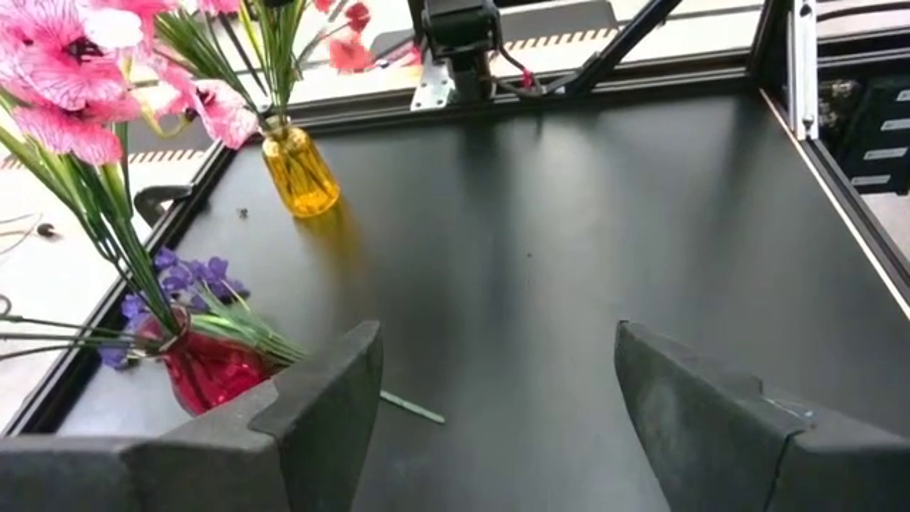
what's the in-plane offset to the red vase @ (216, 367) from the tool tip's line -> left 7.9 in; down 5.8 in
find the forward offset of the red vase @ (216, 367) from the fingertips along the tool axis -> 8.4 in
